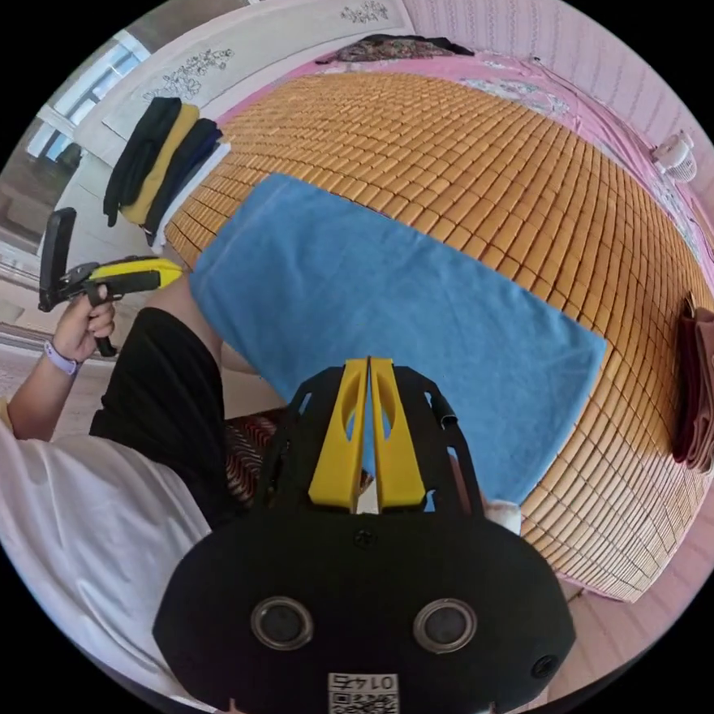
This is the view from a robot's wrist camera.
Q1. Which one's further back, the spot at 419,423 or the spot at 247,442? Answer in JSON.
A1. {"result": "spot at 247,442"}

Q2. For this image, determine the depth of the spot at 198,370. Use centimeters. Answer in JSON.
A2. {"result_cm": 29.4}

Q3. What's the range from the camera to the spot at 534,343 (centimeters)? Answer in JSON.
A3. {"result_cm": 19.2}

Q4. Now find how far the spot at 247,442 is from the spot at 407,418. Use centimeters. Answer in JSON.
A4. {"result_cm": 36.9}

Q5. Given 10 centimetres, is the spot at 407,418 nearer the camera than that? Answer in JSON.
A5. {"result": true}

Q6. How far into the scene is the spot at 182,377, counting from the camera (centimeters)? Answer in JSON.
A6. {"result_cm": 27.0}

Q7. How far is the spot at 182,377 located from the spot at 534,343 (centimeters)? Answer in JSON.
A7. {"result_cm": 44.0}

